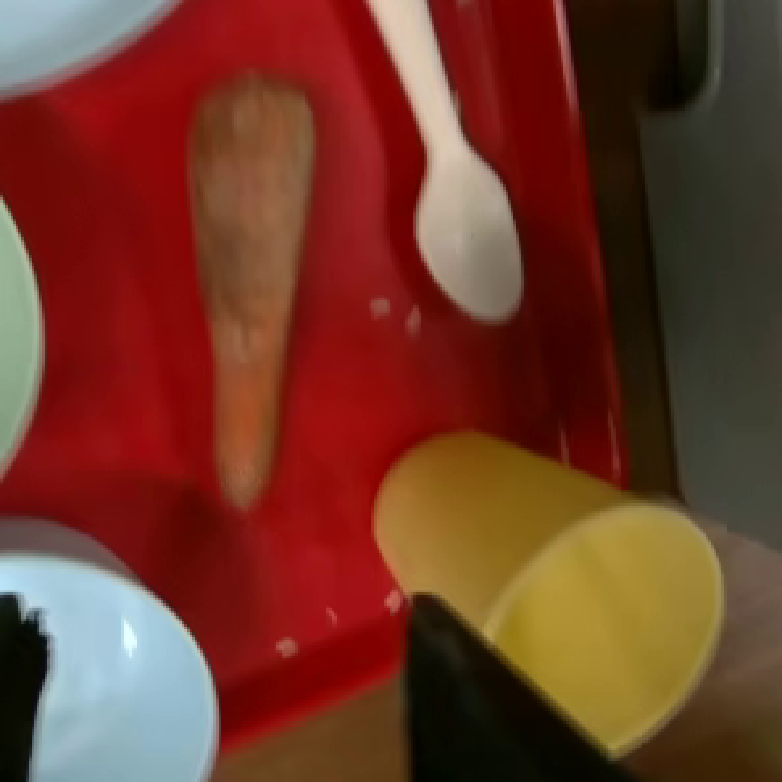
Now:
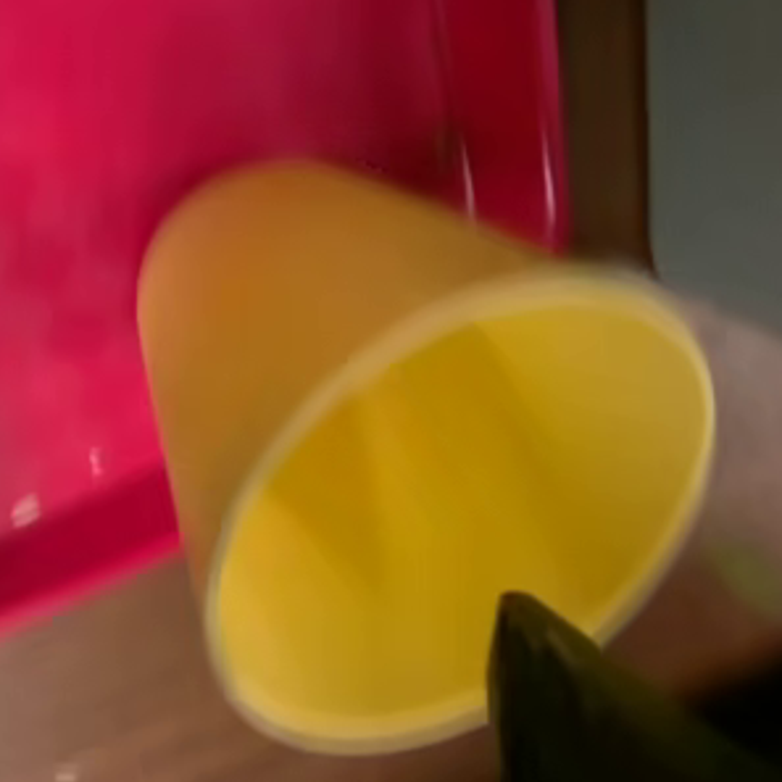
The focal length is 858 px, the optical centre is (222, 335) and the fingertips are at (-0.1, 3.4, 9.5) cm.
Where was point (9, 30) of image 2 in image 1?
[326, 364]
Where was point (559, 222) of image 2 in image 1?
[621, 468]
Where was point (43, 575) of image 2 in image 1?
[291, 695]
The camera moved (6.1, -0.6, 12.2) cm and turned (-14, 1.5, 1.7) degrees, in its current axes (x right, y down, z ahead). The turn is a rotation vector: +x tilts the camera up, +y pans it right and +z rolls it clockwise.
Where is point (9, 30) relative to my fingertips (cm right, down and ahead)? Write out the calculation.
Match in image 1: (326, 364)
Lens distortion: small
With the camera's turn undone = (326, 364) rotated by (14, -1.5, -1.7) degrees = (303, 149)
Parallax in x = 303 - 9 = 294 px
Pixels from centre = 303 - 222 = 81 px
Depth = (focal length * move right - pixels from centre * move ahead) / parallax = (858 * 6.1 - 81 * 12.2) / 294 = (5233.8 - 988.2) / 294 = 4245.6 / 294 = 14.4 cm
Right of the camera = (x - centre x) * depth / focal length = (9 - 222) * 14.4 / 858 = -3.6 cm
Down from the camera = (y - centre y) * depth / focal length = (30 - 335) * 14.4 / 858 = -5.1 cm
From the fingertips = (right, down, depth) - fingertips = (-3.6, -5.1, 14.4) - (-0.1, 3.4, 9.5) = (-3.5, -8.5, 4.9) cm
Between the fingers? no
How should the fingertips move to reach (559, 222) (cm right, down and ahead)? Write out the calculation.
Match in image 1: (621, 468)
Lens distortion: small, but the parallax is too slight for a reliable depth
Depth ~ 18.2 cm
Right of the camera = (x - centre x) * depth / focal length = (559 - 222) * 18.2 / 858 = 7.1 cm
Down from the camera = (y - centre y) * depth / focal length = (222 - 335) * 18.2 / 858 = -2.4 cm
From the fingertips = (right, down, depth) - fingertips = (7.1, -2.4, 18.2) - (-0.1, 3.4, 9.5) = (7.2, -5.8, 8.7) cm
Between the fingers? no
